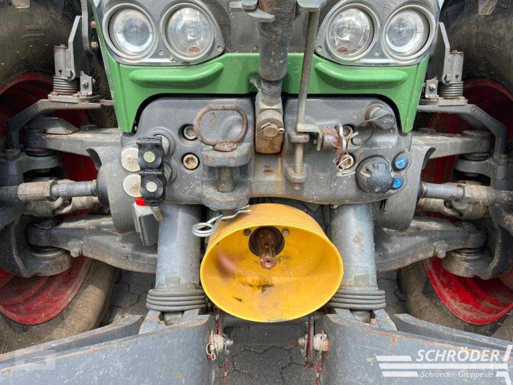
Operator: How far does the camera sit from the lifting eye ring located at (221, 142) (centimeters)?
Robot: Somewhere near 112.1cm.
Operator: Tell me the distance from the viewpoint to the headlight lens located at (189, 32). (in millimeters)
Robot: Maybe 1144mm.
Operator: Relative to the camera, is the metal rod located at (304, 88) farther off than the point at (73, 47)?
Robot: No
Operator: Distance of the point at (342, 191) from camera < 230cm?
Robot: Yes
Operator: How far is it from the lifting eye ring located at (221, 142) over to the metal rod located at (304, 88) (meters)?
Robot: Approximately 0.189m.
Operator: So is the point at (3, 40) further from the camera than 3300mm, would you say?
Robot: No
